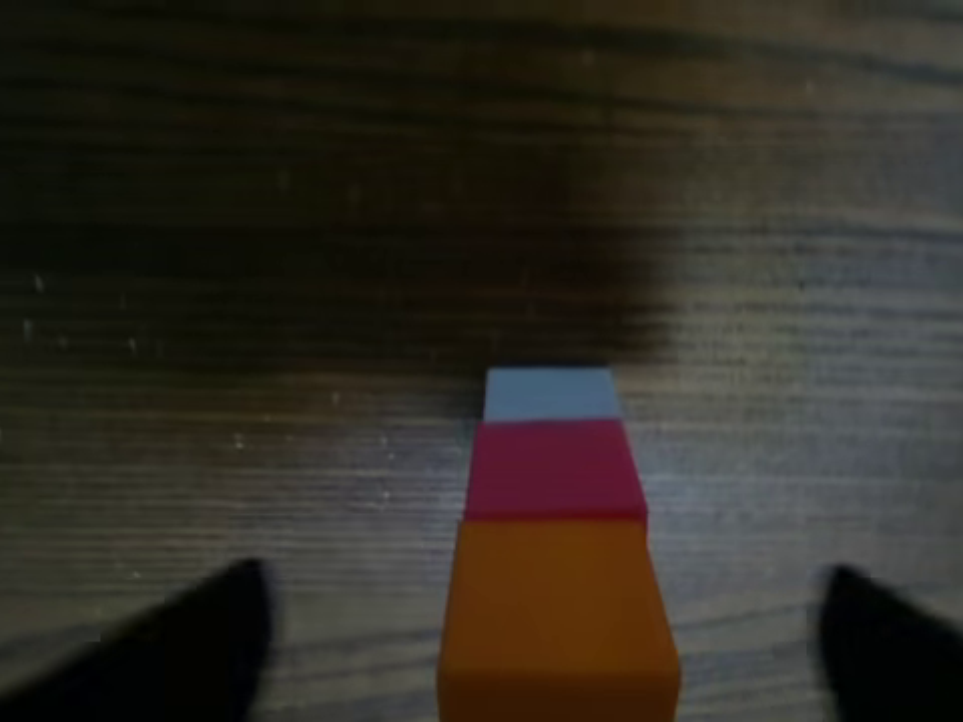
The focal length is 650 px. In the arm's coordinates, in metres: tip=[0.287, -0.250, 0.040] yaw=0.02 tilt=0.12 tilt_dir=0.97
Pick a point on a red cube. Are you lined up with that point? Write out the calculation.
Red cube: pixel (554, 476)
Where the gripper would land: (528, 440)
Error right in the picture: about 0.003 m
Error up in the picture: about 0.016 m (measured in the arm's xy plane; from this camera angle, the point appears below the landing spot)
Picture right, in the arm's axes = (cos(yaw), sin(yaw)) = (cos(0.02), sin(0.02)) = (1.000, 0.020)
Picture up, in the arm's axes = (-sin(yaw), cos(yaw)) = (-0.020, 1.000)
Move = error right * picture right + error up * picture up = 0.003 * (1.000, 0.020) + 0.016 * (-0.020, 1.000) = (0.003, 0.016) m
Target = tip + move = (0.287, -0.250) + (0.003, 0.016) = (0.290, -0.234) m
Distance to move = sqrt(0.003^2 + 0.016^2) = 0.016 m
Lined up (within 0.02 m)? 0.016 < 0.02, so yes
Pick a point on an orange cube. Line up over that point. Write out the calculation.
Orange cube: pixel (558, 614)
Where the gripper would land: (528, 440)
Error right in the picture: about 0.001 m
Error up in the picture: about 0.014 m (measured in the arm's xy plane; from this camera angle, the point appears below the landing spot)
Picture right, in the arm's axes = (cos(yaw), sin(yaw)) = (cos(0.02), sin(0.02)) = (1.000, 0.020)
Picture up, in the arm's axes = (-sin(yaw), cos(yaw)) = (-0.020, 1.000)
Move = error right * picture right + error up * picture up = 0.001 * (1.000, 0.020) + 0.014 * (-0.020, 1.000) = (0.001, 0.014) m
Target = tip + move = (0.287, -0.250) + (0.001, 0.014) = (0.288, -0.236) m
Distance to move = sqrt(0.001^2 + 0.014^2) = 0.014 m
Lined up already (within 0.02 m)? 0.014 < 0.02, so yes
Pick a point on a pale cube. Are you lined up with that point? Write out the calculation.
Pale cube: pixel (550, 394)
Where the gripper would land: (528, 440)
Error right in the picture: about 0.004 m
Error up in the picture: about 0.017 m
Picture right, in the arm's axes = (cos(yaw), sin(yaw)) = (cos(0.02), sin(0.02)) = (1.000, 0.020)
Picture up, in the arm's axes = (-sin(yaw), cos(yaw)) = (-0.020, 1.000)
Move = error right * picture right + error up * picture up = 0.004 * (1.000, 0.020) + 0.017 * (-0.020, 1.000) = (0.004, 0.017) m
Target = tip + move = (0.287, -0.250) + (0.004, 0.017) = (0.291, -0.233) m
Distance to move = sqrt(0.004^2 + 0.017^2) = 0.017 m
Lined up (within 0.02 m)? 0.017 < 0.02, so yes
